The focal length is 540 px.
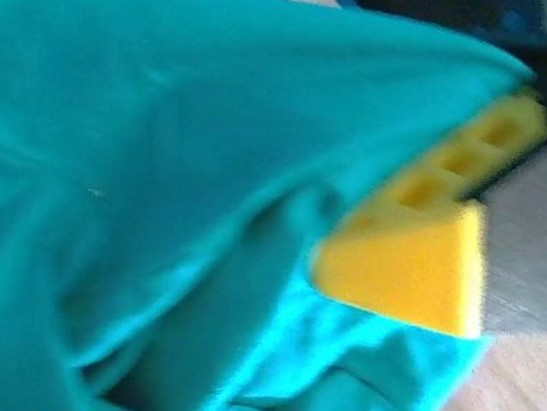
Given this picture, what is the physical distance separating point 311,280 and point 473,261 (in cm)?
3.7

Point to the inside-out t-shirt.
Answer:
(82, 236)

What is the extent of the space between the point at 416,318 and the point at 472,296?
0.043 feet

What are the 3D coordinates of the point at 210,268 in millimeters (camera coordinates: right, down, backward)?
(-16, 16, -138)

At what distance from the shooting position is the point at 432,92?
0.455ft

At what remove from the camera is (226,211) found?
0.13m

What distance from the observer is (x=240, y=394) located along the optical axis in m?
0.15

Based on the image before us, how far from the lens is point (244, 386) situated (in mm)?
150

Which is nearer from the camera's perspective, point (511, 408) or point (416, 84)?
point (416, 84)

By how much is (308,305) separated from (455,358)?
0.06 meters

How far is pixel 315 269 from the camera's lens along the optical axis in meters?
0.13

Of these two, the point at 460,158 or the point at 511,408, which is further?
the point at 511,408

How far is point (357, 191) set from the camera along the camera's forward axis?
13.1 cm

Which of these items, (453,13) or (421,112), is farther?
(453,13)

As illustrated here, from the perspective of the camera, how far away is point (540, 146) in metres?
0.12

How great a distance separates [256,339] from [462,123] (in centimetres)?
7.3

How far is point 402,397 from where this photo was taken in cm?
17.1

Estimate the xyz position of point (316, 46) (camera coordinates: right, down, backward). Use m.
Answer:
(0.011, -0.041, -0.148)
